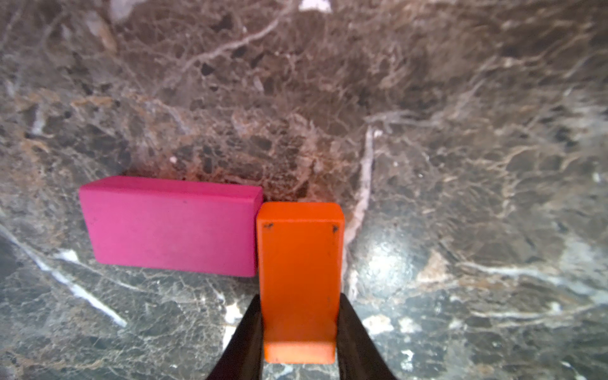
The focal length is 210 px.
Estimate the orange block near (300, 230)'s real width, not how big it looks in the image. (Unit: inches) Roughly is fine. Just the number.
1
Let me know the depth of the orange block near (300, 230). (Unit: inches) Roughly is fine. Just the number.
3
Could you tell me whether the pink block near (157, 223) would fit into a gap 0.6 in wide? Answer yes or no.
No.
